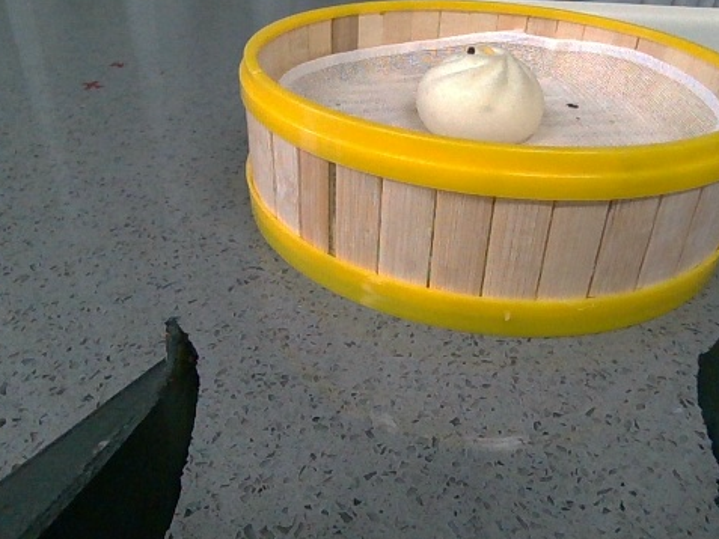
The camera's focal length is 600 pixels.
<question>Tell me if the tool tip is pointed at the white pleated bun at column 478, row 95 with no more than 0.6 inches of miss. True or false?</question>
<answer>false</answer>
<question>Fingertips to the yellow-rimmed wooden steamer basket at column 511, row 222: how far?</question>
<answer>The yellow-rimmed wooden steamer basket at column 511, row 222 is 8.6 centimetres away.</answer>
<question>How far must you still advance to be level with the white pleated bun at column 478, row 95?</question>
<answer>17.5 centimetres along the approach axis.</answer>
